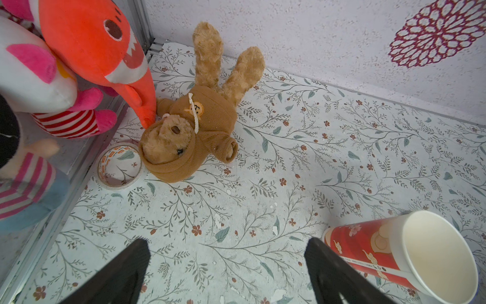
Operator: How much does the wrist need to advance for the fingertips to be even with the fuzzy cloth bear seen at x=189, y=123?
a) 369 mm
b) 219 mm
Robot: b
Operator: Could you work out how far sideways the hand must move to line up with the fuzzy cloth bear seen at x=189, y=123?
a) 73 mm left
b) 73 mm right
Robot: a
